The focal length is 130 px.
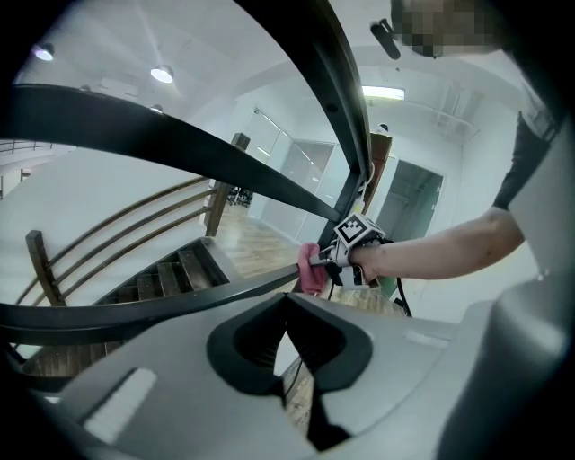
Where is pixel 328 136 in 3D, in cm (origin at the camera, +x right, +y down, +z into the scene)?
(92.3, -201.6, 249.0)

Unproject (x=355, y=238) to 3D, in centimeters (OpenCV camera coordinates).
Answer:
(15.4, 1.8, 27.9)

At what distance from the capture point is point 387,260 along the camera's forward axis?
239 mm

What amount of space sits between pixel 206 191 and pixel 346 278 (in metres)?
1.48

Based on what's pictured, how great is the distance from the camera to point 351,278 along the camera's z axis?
28.5cm

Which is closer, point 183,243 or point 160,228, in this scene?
point 160,228

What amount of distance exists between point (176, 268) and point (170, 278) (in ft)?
0.50

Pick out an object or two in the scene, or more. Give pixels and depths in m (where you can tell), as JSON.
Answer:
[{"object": "cloth", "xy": [311, 269], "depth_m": 0.378}, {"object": "dark bar", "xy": [135, 310]}]

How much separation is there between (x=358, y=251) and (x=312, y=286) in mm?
163

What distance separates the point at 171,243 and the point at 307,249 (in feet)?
4.89

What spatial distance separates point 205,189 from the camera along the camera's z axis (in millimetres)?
1271

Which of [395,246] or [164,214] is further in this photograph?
[164,214]

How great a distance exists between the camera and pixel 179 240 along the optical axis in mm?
1246

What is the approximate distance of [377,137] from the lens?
0.47 meters

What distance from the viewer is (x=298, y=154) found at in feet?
9.87

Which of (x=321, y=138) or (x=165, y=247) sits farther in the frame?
(x=321, y=138)

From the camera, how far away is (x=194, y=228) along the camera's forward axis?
1.34 metres

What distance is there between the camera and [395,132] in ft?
5.70
